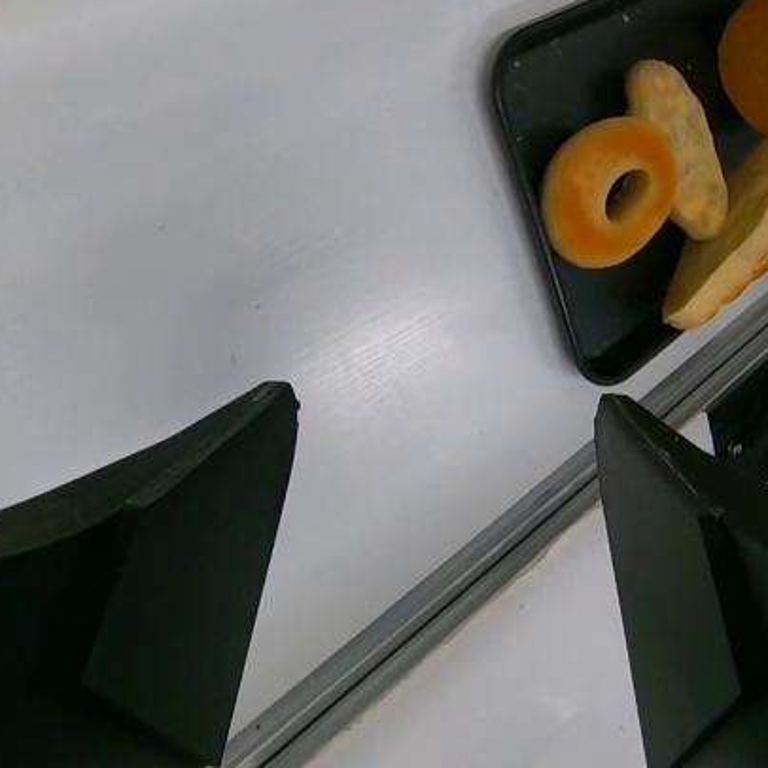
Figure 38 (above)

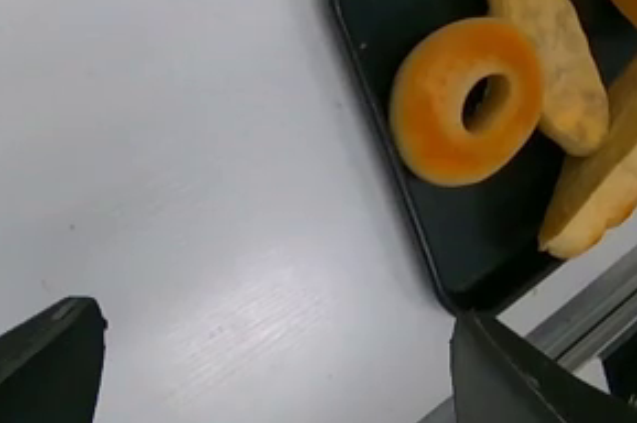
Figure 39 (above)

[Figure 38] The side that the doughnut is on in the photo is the right.
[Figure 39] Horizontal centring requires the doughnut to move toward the left.
